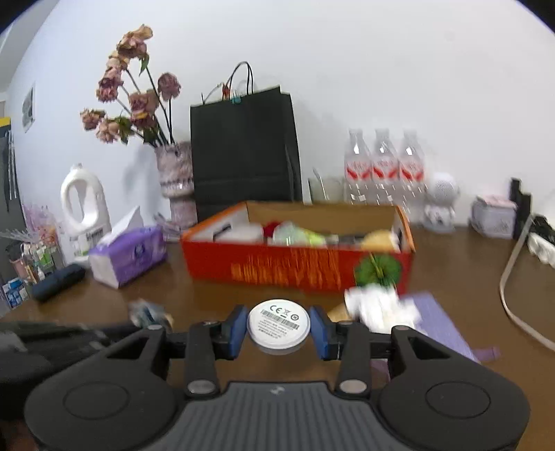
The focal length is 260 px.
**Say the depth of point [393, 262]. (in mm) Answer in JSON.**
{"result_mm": 267}

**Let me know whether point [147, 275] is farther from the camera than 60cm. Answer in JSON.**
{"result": false}

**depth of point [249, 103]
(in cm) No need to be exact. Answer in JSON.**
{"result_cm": 49}

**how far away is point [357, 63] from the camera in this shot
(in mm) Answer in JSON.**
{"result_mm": 459}

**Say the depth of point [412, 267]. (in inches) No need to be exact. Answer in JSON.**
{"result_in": 14}

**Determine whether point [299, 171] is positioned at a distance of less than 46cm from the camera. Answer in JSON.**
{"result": false}

